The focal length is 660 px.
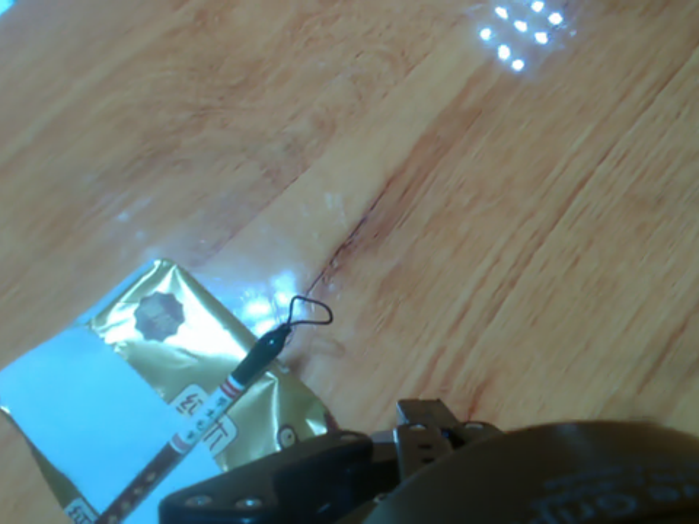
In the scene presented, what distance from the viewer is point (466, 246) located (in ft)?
1.058

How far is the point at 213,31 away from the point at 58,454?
0.700ft

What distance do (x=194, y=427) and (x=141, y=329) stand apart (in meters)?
0.043

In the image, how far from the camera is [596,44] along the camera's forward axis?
1.137ft

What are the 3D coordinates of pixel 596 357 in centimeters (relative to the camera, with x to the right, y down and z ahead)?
(11.6, 4.5, 31.8)

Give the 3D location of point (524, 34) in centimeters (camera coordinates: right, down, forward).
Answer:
(8.9, -11.7, 34.5)

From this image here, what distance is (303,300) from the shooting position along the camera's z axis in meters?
0.312

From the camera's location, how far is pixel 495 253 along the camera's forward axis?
323 mm

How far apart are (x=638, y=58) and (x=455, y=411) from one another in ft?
0.664

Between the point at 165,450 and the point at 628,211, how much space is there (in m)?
0.243

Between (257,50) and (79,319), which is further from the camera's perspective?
(257,50)

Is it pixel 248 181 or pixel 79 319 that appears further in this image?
pixel 248 181

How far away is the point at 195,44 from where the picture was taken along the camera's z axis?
1.084 feet

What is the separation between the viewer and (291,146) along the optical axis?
0.325m

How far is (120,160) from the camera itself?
317 millimetres

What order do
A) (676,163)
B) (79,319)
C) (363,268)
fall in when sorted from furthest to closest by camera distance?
(676,163) → (363,268) → (79,319)

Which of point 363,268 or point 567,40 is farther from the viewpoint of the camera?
point 567,40

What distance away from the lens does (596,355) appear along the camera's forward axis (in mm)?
318

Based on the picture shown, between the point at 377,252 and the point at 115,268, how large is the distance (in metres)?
0.125

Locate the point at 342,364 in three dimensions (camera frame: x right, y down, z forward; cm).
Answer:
(-0.3, 4.8, 30.8)

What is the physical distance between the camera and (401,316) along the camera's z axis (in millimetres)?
314

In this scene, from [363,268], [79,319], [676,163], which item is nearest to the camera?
[79,319]

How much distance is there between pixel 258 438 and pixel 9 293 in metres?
0.147
